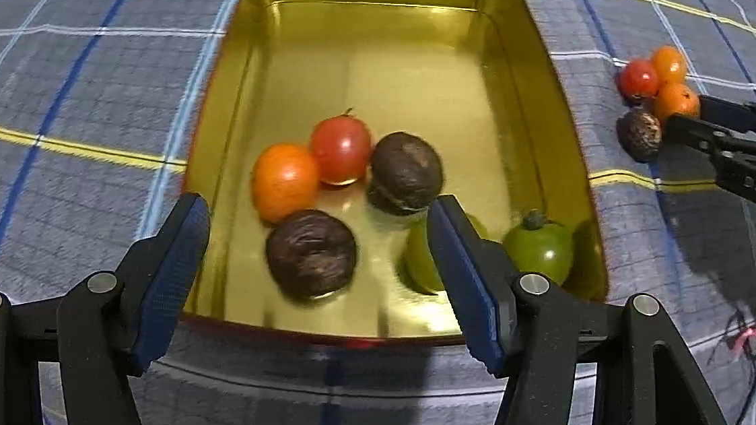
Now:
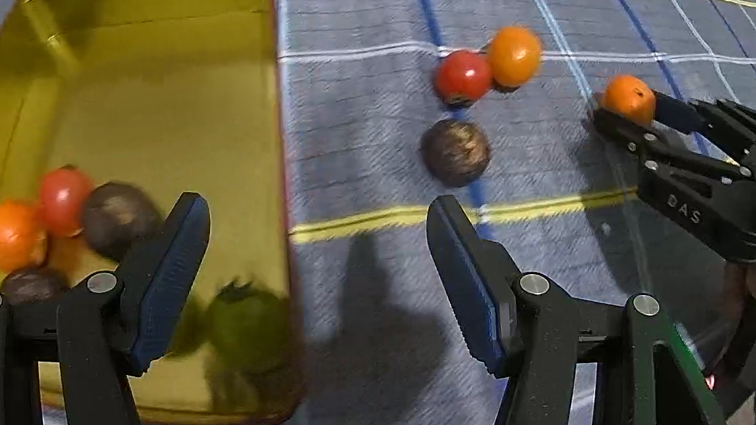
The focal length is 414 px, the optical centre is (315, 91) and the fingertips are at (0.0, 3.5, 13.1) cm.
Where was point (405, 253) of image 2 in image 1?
[624, 203]
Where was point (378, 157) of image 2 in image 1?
[595, 133]
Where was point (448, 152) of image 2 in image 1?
[642, 131]
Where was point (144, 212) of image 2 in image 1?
[433, 161]
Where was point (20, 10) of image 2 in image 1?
out of view
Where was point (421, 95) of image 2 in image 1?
[611, 91]
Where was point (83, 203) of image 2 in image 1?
[367, 151]
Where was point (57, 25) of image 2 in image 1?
out of view
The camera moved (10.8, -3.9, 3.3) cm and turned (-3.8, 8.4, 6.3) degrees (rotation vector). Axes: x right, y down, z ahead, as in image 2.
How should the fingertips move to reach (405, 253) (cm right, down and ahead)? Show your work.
Match in image 1: (624, 203)
Lens distortion: too large to triangulate
Depth by eye ≈ 17.2 cm
Right of the camera ≈ 4.0 cm
Down from the camera ≈ 7.2 cm
Offset = (right, down, depth) − fingertips = (4.0, 7.2, 17.2) − (0.0, 3.5, 13.1) = (4.0, 3.7, 4.1) cm
Between the fingers? no
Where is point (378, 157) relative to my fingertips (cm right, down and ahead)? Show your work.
Match in image 1: (595, 133)
Lens distortion: too large to triangulate
Depth by eye ≈ 20.6 cm
Right of the camera = (x − centre x) × depth ÷ focal length = (378 − 315) × 20.6 ÷ 414 = 3.1 cm
Down from the camera = (y − centre y) × depth ÷ focal length = (157 − 91) × 20.6 ÷ 414 = 3.3 cm
Offset = (right, down, depth) − fingertips = (3.1, 3.3, 20.6) − (0.0, 3.5, 13.1) = (3.1, -0.2, 7.5) cm
Between the fingers? no
